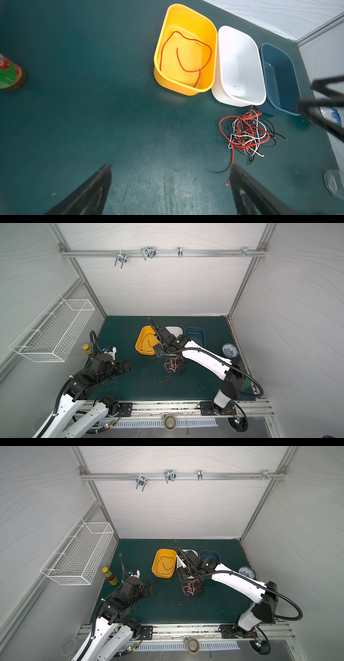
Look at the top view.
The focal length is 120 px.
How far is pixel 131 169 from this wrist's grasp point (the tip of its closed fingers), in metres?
0.20

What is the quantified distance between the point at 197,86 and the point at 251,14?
1.650ft

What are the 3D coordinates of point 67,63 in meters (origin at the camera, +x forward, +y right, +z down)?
(0.278, -0.237, -0.087)

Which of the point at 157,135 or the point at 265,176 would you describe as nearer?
the point at 157,135

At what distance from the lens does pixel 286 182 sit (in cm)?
37.7

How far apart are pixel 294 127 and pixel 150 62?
0.58 metres

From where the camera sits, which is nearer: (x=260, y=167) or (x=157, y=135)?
(x=157, y=135)

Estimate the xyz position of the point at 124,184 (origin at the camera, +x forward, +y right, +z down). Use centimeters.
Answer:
(24.9, -9.4, 15.7)

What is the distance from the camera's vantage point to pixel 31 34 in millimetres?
271

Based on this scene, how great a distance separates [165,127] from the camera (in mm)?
308

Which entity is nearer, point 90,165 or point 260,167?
point 90,165

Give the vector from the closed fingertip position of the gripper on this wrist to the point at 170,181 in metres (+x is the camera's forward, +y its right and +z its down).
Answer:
(0.183, 0.001, 0.116)

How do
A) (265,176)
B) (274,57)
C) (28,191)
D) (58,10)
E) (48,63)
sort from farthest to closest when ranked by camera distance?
(274,57) > (265,176) > (58,10) > (48,63) > (28,191)

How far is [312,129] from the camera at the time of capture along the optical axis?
49.3 cm

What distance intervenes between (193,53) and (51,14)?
0.39 metres

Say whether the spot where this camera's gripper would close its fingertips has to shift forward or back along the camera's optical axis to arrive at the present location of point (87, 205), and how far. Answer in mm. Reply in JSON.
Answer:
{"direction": "back", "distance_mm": 24}

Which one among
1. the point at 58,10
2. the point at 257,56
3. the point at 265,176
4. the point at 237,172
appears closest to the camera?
the point at 237,172

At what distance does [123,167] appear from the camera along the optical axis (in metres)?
0.26

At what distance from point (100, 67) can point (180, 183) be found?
1.073 ft

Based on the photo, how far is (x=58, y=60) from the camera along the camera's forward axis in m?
0.27

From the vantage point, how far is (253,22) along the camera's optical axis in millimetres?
589

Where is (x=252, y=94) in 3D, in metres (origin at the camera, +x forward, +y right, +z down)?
(0.398, 0.273, -0.030)

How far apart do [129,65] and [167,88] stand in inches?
4.64

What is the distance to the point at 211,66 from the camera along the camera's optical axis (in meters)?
0.34

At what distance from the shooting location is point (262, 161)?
0.37 meters

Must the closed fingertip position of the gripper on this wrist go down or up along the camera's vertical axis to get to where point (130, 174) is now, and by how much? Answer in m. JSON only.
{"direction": "down", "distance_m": 0.091}

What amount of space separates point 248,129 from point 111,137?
352 millimetres
